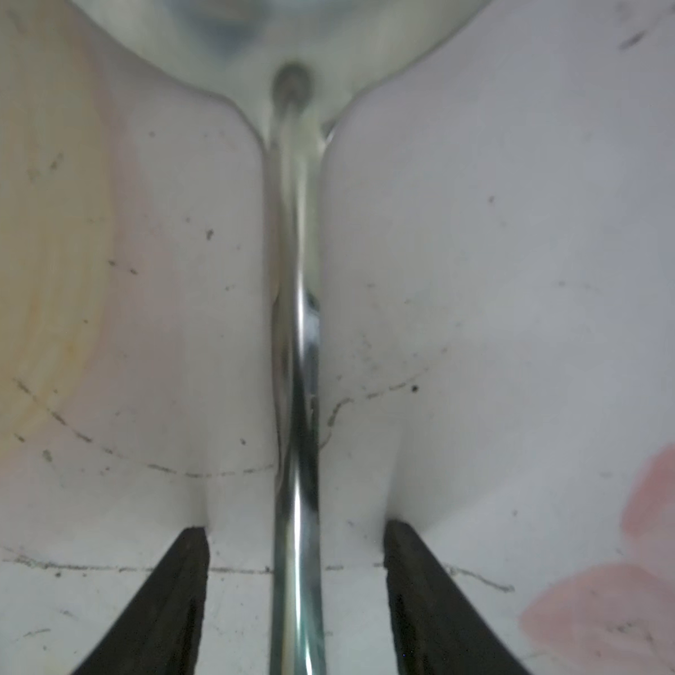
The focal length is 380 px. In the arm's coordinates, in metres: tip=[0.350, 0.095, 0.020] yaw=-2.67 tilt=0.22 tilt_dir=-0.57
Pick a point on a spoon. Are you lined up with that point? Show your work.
Spoon: at (288, 57)
Where the gripper would land: (296, 534)
Gap right in the image ≈ -0.002 m
Gap up in the image ≈ 0.100 m
Image right, in the arm's axes = (cos(yaw), sin(yaw)) = (cos(-2.67), sin(-2.67)) = (-0.891, -0.454)
Image up, in the arm's axes = (-sin(yaw), cos(yaw)) = (0.454, -0.891)
Move = gap right * image right + gap up * image up = -0.002 * (-0.891, -0.454) + 0.100 * (0.454, -0.891) = (0.047, -0.088) m
Goal = tip + move = (0.350, 0.095) + (0.047, -0.088) = (0.397, 0.007) m
Length of the move = sqrt(0.047^2 + (-0.088)^2) = 0.100 m
Lined up (within 0.02 m)? 0.100 >= 0.02, so no
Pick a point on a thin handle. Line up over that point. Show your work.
Thin handle: at (295, 139)
Where the gripper would land: (296, 534)
Gap right in the image ≈ -0.001 m
Gap up in the image ≈ 0.087 m
Image right, in the arm's axes = (cos(yaw), sin(yaw)) = (cos(-2.67), sin(-2.67)) = (-0.891, -0.454)
Image up, in the arm's axes = (-sin(yaw), cos(yaw)) = (0.454, -0.891)
Move = gap right * image right + gap up * image up = -0.001 * (-0.891, -0.454) + 0.087 * (0.454, -0.891) = (0.040, -0.077) m
Goal = tip + move = (0.350, 0.095) + (0.040, -0.077) = (0.390, 0.018) m
Length of the move = sqrt(0.040^2 + (-0.077)^2) = 0.087 m
Lined up already (within 0.02 m)? 0.087 >= 0.02, so no
